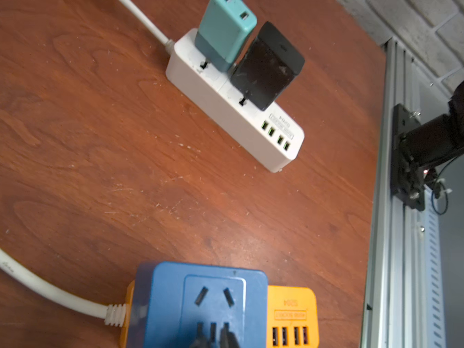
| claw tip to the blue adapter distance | 2.5 centimetres |
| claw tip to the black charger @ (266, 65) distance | 20.0 centimetres |
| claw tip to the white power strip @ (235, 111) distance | 18.7 centimetres |
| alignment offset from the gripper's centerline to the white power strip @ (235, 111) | right by 1.7 centimetres; up by 6.5 centimetres |
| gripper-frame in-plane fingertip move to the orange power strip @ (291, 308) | right by 6.1 centimetres; down by 6.7 centimetres |
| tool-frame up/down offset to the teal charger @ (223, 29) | up by 12.6 centimetres |
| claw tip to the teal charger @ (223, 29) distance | 21.7 centimetres |
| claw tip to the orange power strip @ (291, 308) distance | 11.6 centimetres |
